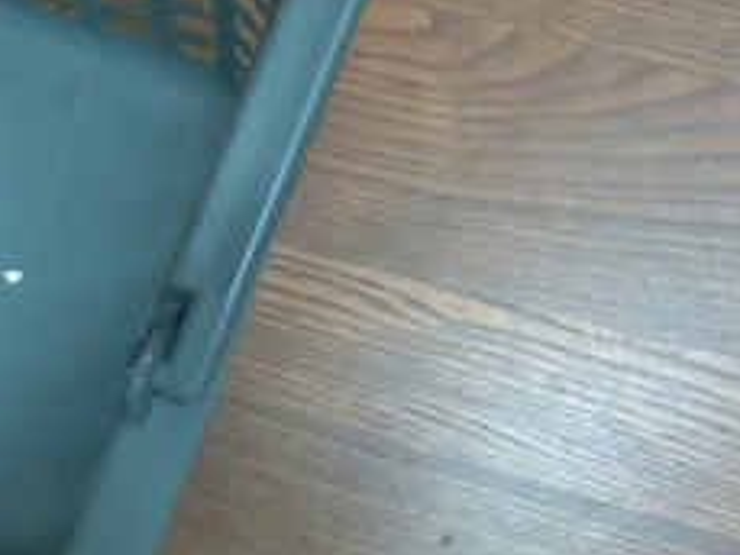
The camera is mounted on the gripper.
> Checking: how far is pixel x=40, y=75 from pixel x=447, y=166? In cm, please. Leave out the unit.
18.9
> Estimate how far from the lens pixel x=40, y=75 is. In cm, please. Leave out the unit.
46.4
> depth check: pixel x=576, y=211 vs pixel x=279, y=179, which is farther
pixel x=576, y=211
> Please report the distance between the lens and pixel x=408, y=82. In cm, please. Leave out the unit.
49.2
